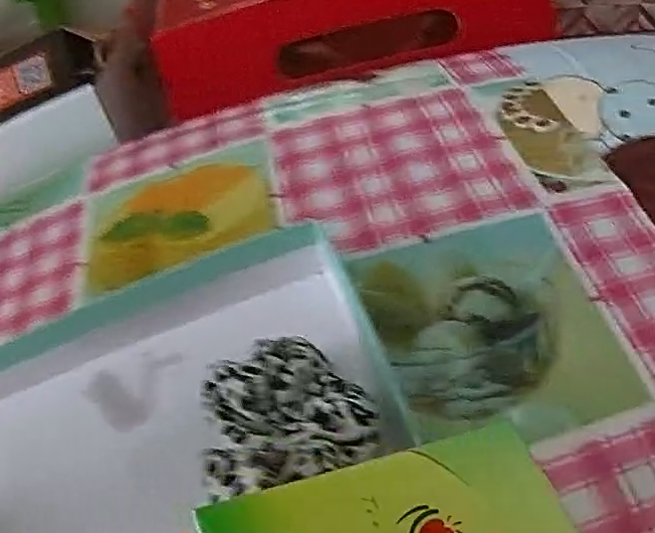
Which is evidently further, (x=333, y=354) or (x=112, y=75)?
(x=112, y=75)

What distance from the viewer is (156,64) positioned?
0.475 m

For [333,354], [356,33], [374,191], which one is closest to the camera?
[333,354]

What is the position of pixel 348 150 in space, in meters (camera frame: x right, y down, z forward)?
(0.011, -0.067, 0.352)

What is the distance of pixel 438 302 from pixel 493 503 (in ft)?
0.559

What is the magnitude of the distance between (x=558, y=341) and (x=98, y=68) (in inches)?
15.90

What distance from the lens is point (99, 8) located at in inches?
26.32

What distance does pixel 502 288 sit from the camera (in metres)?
0.262

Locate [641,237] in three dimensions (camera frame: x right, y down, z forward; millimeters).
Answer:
(147, -18, 266)

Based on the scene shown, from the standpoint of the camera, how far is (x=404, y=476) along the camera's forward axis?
0.325 feet

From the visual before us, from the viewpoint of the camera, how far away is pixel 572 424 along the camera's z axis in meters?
0.209

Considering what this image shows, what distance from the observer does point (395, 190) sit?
1.053 ft

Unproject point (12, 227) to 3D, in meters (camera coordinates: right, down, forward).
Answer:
(-0.215, -0.035, 0.384)

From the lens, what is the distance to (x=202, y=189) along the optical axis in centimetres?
35.6

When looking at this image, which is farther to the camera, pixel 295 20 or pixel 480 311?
pixel 295 20

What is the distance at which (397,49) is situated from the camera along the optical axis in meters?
0.490

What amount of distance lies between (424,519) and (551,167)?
26.0cm

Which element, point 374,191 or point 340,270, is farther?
point 374,191

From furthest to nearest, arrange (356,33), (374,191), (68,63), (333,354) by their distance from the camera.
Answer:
(356,33) > (68,63) > (374,191) > (333,354)

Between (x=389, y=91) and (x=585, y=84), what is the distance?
125 mm

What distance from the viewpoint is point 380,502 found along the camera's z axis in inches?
3.75

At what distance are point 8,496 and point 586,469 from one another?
0.796 ft

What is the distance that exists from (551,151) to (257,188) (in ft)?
0.533
